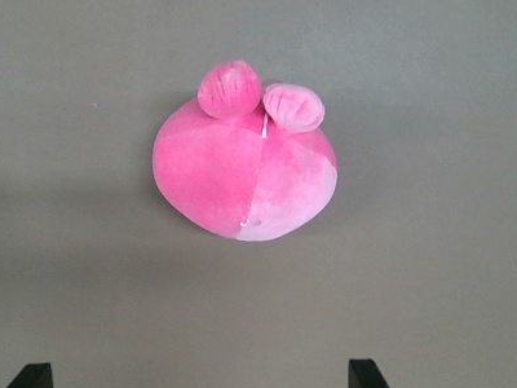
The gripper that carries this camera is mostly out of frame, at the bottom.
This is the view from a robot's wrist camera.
Q1. Say whether the hot-pink toy is less than 5.9 in from the pincer tips.
A1. nope

